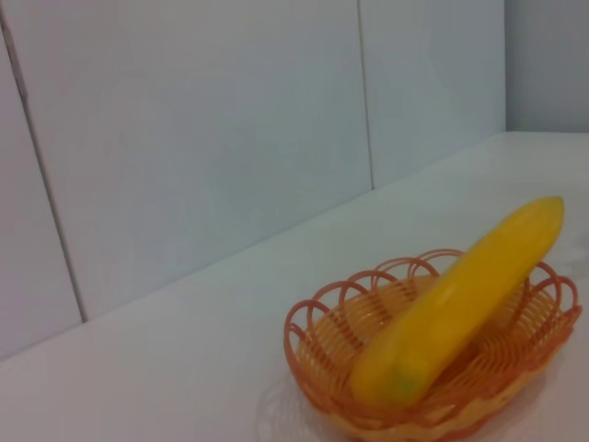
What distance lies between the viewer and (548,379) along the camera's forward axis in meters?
0.315

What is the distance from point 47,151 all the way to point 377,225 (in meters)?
0.325

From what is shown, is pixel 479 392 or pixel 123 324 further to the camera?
pixel 123 324

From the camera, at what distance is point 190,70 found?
1.602ft

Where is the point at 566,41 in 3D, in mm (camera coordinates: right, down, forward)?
(411, -269, 836)

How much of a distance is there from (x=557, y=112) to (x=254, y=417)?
0.764m

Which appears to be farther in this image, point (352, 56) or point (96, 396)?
point (352, 56)

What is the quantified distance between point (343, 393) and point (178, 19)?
1.103ft

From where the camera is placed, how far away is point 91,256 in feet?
1.491

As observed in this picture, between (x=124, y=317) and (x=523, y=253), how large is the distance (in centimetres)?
30.9

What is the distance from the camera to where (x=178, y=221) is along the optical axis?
506mm

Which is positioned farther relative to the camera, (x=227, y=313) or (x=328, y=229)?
(x=328, y=229)

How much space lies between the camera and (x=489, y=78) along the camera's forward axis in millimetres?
865

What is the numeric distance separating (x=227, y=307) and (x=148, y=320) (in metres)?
0.063

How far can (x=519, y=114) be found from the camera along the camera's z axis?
920 mm

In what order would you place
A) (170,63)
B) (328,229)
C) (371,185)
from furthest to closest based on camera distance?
(371,185) > (328,229) > (170,63)

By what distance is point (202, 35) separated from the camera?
19.34 inches

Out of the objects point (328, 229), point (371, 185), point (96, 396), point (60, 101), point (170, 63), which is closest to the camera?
point (96, 396)

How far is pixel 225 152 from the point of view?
0.529m

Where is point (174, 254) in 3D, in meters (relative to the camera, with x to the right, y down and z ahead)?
(-0.103, 0.028, 0.509)

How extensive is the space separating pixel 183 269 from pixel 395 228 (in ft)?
0.707

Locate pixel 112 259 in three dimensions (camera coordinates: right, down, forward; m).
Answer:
(-0.146, 0.030, 0.468)

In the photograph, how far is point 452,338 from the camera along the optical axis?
0.922 ft
